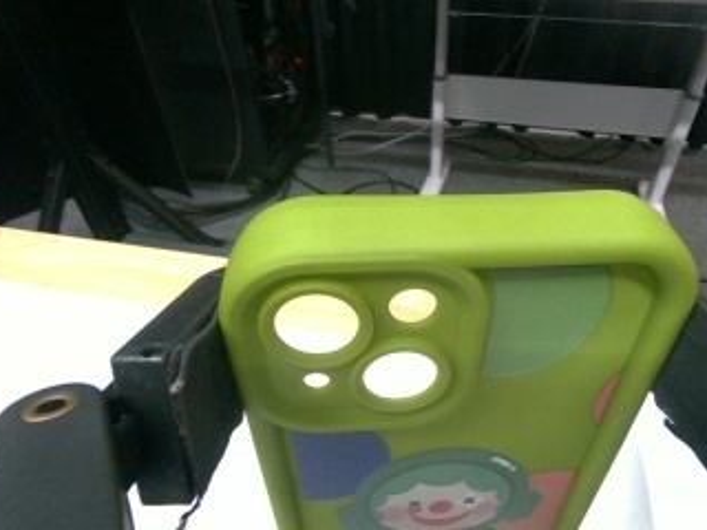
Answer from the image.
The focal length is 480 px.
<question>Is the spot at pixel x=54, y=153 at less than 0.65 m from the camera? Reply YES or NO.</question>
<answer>NO</answer>
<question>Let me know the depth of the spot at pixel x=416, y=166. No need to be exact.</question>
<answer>189 cm</answer>
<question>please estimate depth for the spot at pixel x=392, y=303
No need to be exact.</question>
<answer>7 cm</answer>
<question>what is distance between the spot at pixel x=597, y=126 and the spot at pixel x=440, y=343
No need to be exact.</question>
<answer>167 cm</answer>
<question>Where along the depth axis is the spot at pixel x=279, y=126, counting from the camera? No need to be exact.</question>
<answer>177 cm</answer>
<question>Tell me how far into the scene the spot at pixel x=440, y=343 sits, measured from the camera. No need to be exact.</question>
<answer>8 cm</answer>
